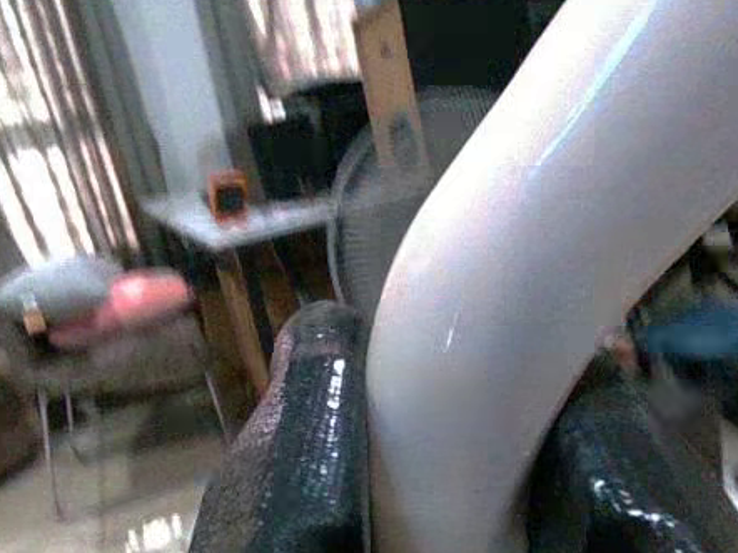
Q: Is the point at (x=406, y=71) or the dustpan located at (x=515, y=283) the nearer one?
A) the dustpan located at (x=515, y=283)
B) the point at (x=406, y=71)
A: A
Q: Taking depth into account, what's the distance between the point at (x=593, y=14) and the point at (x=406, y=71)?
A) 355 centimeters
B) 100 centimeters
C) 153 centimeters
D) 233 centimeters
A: B
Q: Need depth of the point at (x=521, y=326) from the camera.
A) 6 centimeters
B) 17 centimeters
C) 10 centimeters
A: A
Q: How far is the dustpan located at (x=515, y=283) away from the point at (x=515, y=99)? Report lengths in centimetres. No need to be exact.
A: 2 centimeters
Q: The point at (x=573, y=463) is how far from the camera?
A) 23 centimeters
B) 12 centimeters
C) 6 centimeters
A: C
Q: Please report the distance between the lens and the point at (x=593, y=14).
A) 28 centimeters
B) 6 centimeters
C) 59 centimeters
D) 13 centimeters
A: B
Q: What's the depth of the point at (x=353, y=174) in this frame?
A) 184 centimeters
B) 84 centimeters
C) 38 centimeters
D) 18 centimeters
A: B
